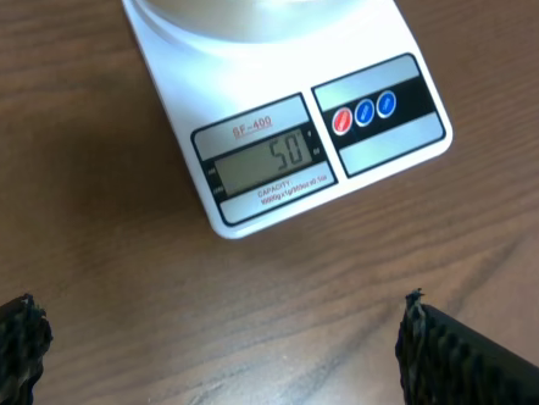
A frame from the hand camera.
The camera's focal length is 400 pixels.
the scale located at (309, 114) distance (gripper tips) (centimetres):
15.3
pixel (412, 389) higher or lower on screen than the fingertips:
lower
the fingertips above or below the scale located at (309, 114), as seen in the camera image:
below
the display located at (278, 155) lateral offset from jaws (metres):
right: 0.029
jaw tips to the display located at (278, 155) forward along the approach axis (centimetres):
13.1
